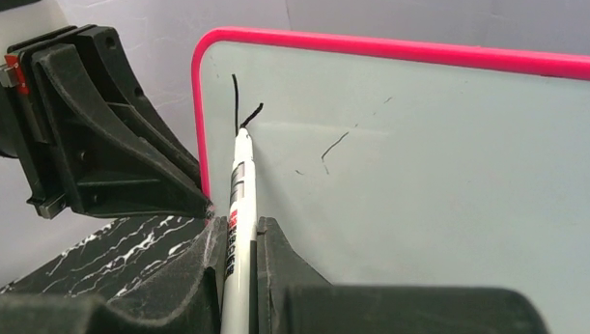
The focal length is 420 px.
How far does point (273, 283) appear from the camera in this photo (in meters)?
0.084

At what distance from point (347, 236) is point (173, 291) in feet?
0.388

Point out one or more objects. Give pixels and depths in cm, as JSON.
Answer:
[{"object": "white marker", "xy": [241, 182], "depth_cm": 16.1}, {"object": "short slanted stroke", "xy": [252, 113], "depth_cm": 19.4}]

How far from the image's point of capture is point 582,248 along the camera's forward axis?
134 mm

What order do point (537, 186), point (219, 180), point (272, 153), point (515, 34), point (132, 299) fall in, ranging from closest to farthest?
1. point (132, 299)
2. point (537, 186)
3. point (272, 153)
4. point (219, 180)
5. point (515, 34)

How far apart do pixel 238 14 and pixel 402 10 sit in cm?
29.9

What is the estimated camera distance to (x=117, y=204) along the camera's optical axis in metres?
0.248

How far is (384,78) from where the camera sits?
153 millimetres

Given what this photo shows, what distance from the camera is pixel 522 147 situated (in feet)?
0.442

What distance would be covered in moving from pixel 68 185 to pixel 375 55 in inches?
7.37

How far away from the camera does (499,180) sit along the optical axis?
5.58 inches

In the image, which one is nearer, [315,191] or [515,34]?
[315,191]

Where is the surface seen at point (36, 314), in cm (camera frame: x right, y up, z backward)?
(-2.0, -1.2, -3.1)

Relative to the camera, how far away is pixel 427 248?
0.544 ft

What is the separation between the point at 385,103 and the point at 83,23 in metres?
0.605

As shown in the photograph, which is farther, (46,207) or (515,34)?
(515,34)

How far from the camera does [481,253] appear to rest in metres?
0.153

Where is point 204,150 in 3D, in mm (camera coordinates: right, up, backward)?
(-49, 9, -222)
